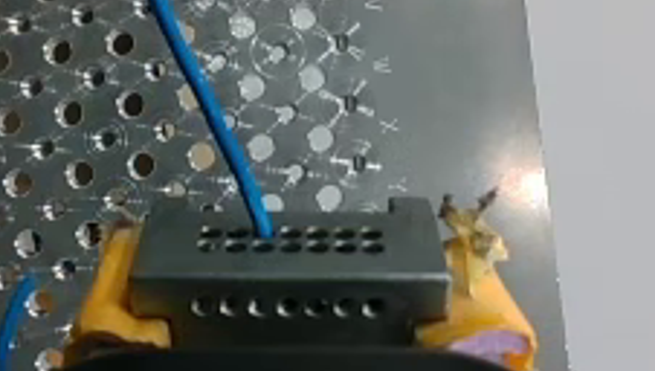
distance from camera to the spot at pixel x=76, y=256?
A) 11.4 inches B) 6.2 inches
A

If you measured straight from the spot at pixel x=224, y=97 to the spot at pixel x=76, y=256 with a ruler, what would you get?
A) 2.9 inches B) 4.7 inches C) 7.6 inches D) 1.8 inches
A

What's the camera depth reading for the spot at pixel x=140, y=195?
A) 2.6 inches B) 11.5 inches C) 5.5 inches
B

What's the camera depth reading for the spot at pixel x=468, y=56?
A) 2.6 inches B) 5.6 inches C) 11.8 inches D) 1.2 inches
C

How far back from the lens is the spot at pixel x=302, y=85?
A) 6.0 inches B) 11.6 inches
B

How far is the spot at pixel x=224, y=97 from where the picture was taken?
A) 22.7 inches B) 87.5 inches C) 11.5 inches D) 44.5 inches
C

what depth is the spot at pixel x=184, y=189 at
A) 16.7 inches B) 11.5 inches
B

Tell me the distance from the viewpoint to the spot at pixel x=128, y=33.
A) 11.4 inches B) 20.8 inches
A

